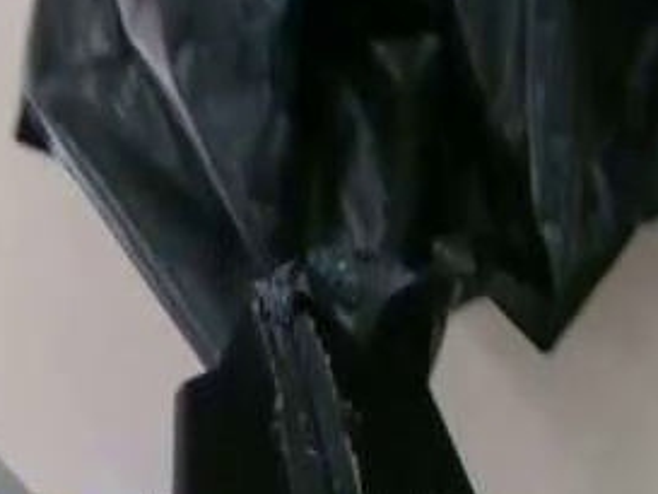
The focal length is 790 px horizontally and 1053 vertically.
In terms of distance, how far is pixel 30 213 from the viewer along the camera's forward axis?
0.501 meters

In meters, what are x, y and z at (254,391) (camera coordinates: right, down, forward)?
(-0.012, 0.018, 0.126)

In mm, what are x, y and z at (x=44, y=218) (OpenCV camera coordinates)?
(-189, -15, 500)

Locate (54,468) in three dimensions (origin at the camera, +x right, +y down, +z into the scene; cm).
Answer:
(-22.3, 13.5, 60.2)

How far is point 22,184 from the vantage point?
0.491 metres

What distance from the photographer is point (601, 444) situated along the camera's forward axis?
1.599ft

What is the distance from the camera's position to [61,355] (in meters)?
0.549

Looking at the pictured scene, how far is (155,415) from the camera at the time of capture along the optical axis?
0.557 metres

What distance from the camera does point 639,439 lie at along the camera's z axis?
0.479m

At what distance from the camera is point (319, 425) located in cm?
11.9

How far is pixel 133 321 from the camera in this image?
0.526 m

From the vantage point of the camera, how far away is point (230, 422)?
0.120 metres
